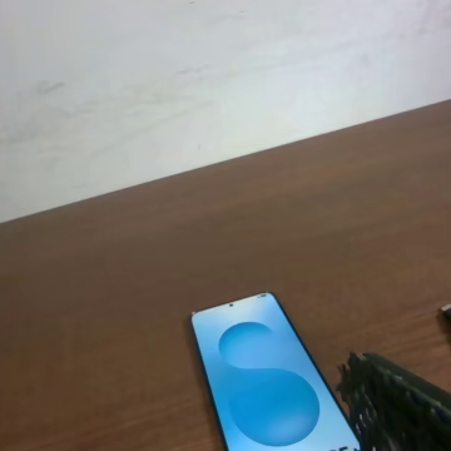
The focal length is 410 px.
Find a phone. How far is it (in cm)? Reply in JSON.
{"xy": [278, 409], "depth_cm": 26.2}
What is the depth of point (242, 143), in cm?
63.3
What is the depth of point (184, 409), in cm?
28.1
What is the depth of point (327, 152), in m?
0.583
